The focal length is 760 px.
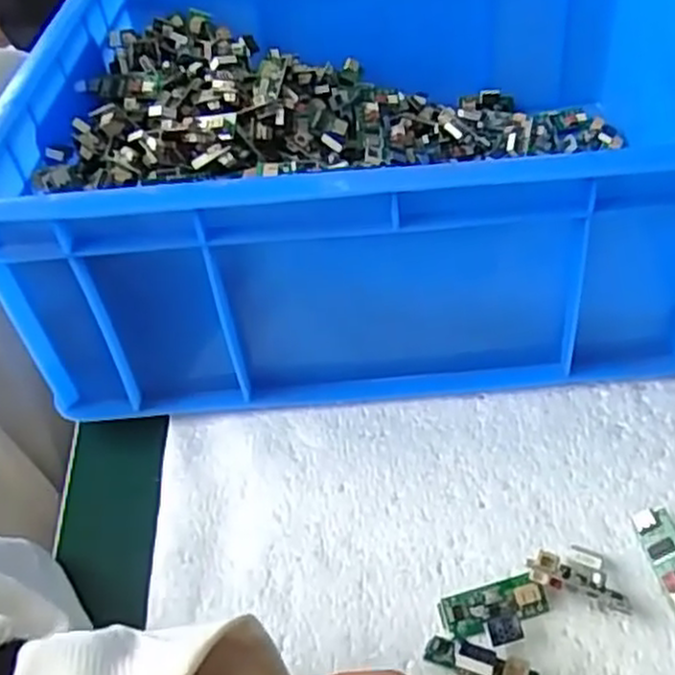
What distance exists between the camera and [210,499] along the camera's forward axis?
34.0 centimetres

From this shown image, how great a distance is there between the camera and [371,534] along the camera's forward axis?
32.1cm

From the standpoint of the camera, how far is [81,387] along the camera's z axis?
0.366 meters

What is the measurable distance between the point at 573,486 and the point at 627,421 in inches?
1.69

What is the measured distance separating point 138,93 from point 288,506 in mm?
219

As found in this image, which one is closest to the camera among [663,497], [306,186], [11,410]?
[306,186]

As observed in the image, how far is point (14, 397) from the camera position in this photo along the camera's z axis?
0.399 metres

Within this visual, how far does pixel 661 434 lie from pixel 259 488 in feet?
0.581

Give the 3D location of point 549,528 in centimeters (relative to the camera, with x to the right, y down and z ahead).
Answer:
(8.6, 7.6, 31.3)

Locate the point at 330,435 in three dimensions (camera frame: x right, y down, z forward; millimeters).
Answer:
(-2, 43, 352)

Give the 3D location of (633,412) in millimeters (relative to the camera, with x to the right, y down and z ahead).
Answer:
(134, 33, 342)

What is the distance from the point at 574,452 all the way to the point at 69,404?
23.0 cm

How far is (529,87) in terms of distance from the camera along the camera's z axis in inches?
19.17

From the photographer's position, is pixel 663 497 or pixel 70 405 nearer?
pixel 663 497

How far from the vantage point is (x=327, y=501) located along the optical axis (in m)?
0.333

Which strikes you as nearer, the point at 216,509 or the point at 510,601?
the point at 510,601

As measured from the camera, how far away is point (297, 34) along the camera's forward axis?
476 mm

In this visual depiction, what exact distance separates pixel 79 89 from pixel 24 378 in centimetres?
14.9

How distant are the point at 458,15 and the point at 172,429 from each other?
30.4 centimetres

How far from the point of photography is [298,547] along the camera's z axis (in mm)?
320

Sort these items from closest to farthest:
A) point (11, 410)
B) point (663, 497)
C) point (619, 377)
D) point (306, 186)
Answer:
1. point (306, 186)
2. point (663, 497)
3. point (619, 377)
4. point (11, 410)

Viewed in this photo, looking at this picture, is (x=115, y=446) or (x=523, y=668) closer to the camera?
(x=523, y=668)

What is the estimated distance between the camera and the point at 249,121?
1.277 feet
